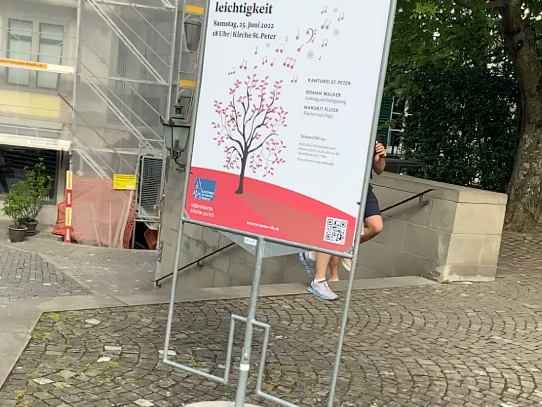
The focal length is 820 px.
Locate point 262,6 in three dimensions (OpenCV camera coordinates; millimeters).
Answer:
(-35, -837, 3555)

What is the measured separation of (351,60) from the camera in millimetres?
3299

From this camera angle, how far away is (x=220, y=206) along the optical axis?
3667 millimetres

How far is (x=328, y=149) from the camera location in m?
3.37

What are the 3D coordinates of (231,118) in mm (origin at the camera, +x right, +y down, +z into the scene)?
(-172, -377, 3663)

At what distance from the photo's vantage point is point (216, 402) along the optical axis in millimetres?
3770

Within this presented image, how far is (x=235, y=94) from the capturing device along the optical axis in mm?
3647

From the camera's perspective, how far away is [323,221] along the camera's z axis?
3.39m

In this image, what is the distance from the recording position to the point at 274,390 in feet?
13.6

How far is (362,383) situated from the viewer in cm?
448

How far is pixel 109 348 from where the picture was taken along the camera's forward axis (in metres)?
4.49
